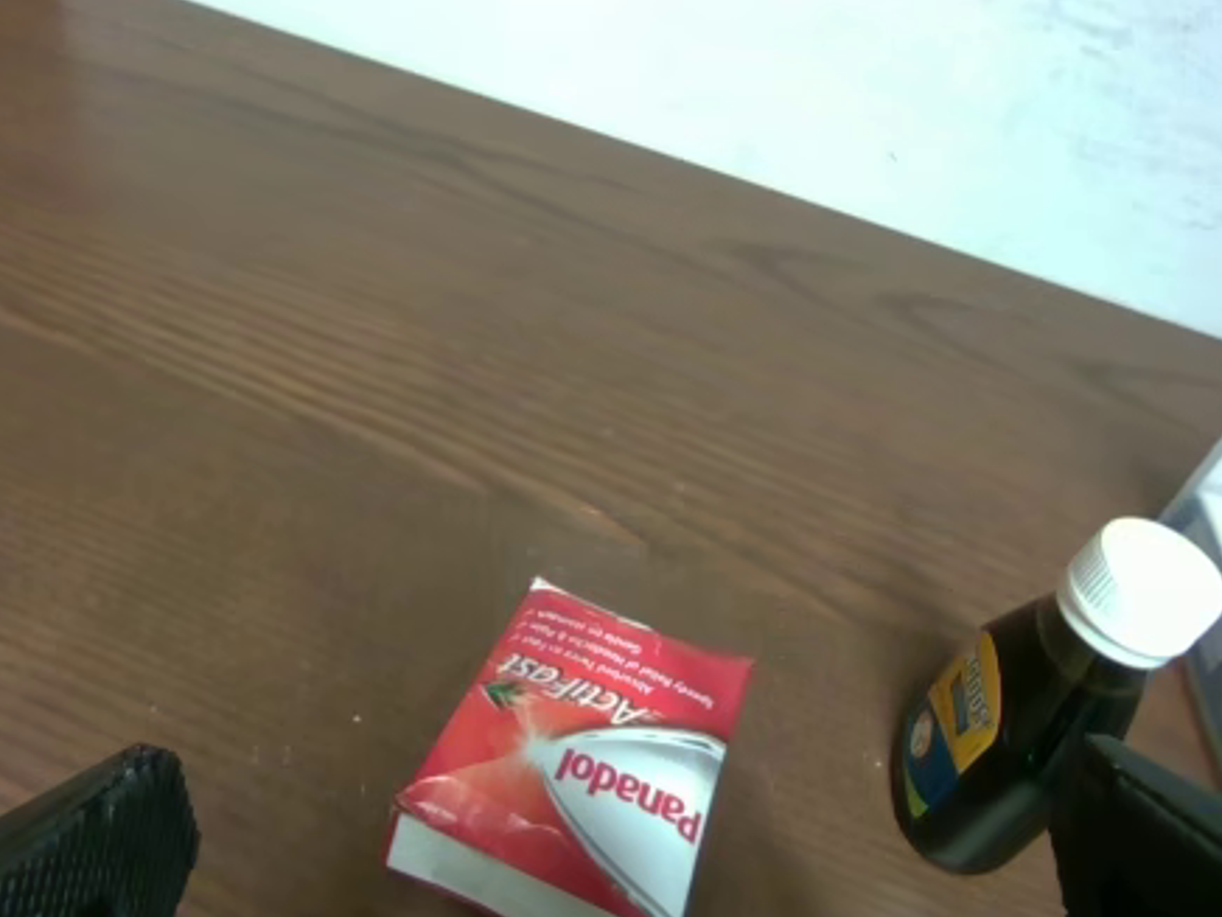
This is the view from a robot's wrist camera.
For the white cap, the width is 30 millimetres.
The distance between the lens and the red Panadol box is 217 millimetres.
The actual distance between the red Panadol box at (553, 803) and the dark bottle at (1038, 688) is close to 122 millimetres.
